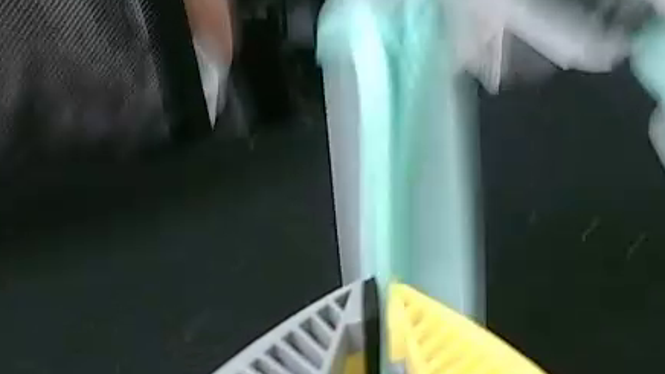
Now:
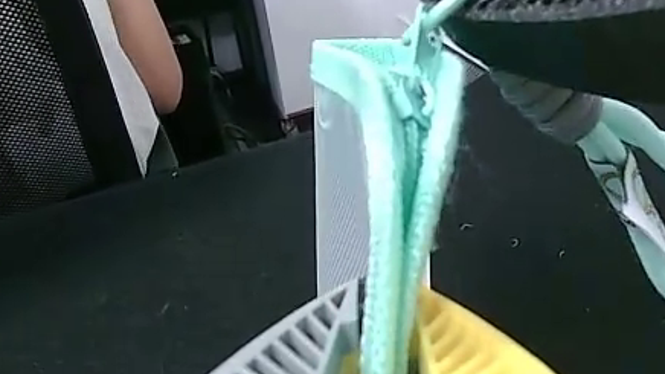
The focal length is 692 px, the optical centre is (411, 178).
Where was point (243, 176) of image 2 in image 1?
[315, 154]
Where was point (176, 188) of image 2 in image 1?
[251, 160]
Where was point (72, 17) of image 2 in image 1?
out of view
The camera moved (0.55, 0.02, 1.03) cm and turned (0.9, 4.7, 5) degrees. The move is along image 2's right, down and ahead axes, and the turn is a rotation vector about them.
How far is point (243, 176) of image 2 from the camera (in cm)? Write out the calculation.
Match in image 1: (315, 154)
Lens distortion: small
Without the rotation = (315, 154) rotated by (-0.9, -4.7, -5) degrees = (255, 176)
Parallax in x = 255 - 243 = 12 px
Pixels from centre = 255 - 411 = -156 px
Depth = (focal length × move right - pixels from centre × move ahead) / parallax = (692 × 0.55 - (-156) × 1.03) / 12 = (380.6 - (-160.68)) / 12 = 541.28 / 12 = 45.1 cm
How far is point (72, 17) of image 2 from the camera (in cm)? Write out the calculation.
Match in image 1: out of view, so can't triangulate
Depth ≈ 60.3 cm
